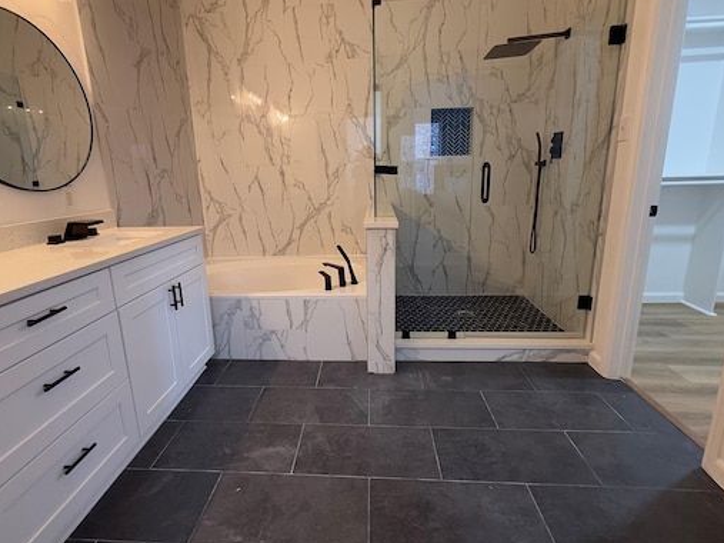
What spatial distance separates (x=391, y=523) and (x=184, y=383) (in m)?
1.25

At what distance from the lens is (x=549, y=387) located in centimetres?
213

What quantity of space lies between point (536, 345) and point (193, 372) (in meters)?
2.06

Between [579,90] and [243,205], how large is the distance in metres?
2.69

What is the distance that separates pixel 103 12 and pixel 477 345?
9.93ft

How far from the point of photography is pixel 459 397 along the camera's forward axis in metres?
2.04

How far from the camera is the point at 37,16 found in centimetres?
161

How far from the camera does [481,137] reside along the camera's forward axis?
3.11m

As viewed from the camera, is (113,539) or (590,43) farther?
(590,43)

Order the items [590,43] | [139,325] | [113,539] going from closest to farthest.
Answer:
[113,539]
[139,325]
[590,43]

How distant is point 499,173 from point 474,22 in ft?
3.97

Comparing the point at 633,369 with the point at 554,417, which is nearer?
the point at 554,417

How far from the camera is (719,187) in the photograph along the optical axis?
118 inches

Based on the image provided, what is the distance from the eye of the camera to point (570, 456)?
1.65 m

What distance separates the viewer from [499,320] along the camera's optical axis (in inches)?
110

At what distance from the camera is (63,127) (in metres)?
1.76

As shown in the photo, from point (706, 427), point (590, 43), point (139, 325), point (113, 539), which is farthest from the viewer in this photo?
point (590, 43)

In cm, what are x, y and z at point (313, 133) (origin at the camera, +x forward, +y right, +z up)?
(305, -43, 119)

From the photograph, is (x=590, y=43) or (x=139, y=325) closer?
(x=139, y=325)

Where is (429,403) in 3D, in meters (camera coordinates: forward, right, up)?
(1.99, 0.34, -0.69)

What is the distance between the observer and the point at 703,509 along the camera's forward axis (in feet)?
4.66

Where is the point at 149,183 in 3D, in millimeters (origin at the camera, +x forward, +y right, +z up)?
(2417, -1487, 616)

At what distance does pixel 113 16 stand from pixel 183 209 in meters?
1.33
